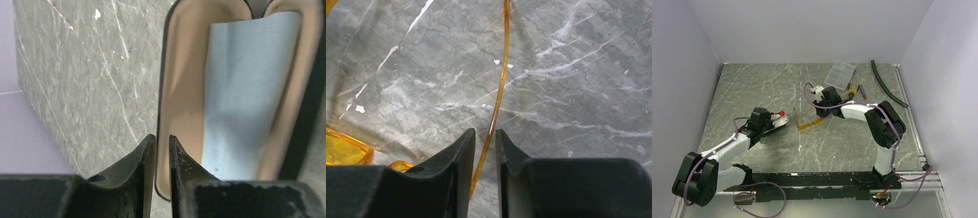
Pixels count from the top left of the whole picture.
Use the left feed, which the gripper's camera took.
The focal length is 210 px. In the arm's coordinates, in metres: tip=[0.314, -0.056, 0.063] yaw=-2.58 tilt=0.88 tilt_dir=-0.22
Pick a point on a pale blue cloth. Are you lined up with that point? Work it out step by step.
Pale blue cloth: at (250, 92)
Spot straight below the gripper: (181, 129)
Error right in the picture ~ 0.046 m
Error up in the picture ~ 0.034 m
Picture right, in the arm's axes = (cos(yaw), sin(yaw)) = (cos(-2.58), sin(-2.58)) = (-0.846, -0.533)
Picture up, in the arm's axes = (-sin(yaw), cos(yaw)) = (0.533, -0.846)
Move = error right * picture right + error up * picture up = 0.046 * (-0.846, -0.533) + 0.034 * (0.533, -0.846) = (-0.021, -0.053) m
New position = tip + move = (0.314, -0.056) + (-0.021, -0.053) = (0.293, -0.109) m
Length of the move = sqrt((-0.021)**2 + (-0.053)**2) = 0.057 m
Lined up (within 0.02 m)? 0.057 >= 0.02, so no
